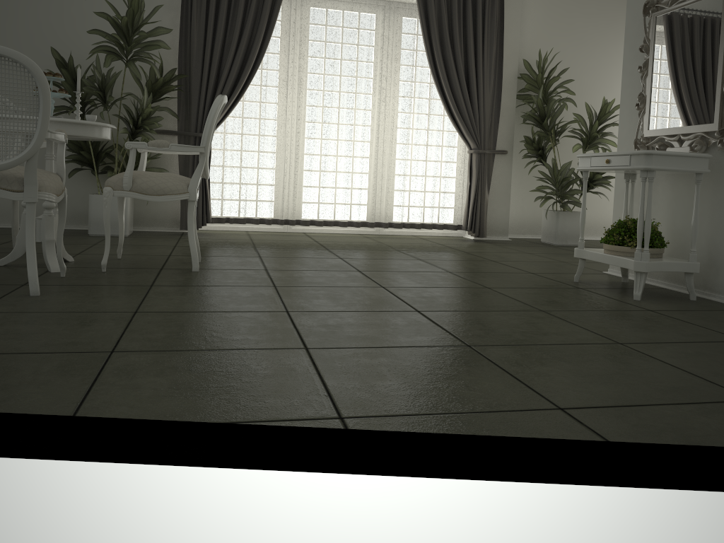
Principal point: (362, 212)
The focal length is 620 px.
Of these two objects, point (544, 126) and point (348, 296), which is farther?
point (544, 126)

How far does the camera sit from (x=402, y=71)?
644 centimetres

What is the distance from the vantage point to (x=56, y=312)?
97.1 inches

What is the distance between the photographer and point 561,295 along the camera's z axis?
341 centimetres

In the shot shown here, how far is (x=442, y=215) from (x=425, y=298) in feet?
11.4

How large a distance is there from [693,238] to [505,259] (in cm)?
170

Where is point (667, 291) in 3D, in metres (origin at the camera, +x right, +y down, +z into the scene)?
(1.81, 0.47, 3.70)

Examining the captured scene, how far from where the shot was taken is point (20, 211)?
575 cm

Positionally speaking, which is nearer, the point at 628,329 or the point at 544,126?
the point at 628,329

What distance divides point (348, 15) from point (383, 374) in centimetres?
507

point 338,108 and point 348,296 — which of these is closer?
point 348,296

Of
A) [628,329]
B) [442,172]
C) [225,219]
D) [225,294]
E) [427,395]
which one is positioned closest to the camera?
[427,395]

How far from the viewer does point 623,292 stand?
3.60 metres

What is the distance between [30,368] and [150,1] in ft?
16.1

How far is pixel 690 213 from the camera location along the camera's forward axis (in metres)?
3.69

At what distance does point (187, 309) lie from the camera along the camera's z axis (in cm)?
263

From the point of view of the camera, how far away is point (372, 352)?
2.09 metres

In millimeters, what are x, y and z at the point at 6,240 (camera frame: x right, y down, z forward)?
(-2715, 210, 4760)

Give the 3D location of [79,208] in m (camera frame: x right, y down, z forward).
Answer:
(-2.65, -0.03, 5.86)

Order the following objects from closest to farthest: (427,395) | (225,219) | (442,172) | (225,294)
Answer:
(427,395)
(225,294)
(225,219)
(442,172)

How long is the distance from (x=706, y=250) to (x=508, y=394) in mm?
2416

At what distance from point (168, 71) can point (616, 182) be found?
3.92 meters

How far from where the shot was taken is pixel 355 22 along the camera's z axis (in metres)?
6.27
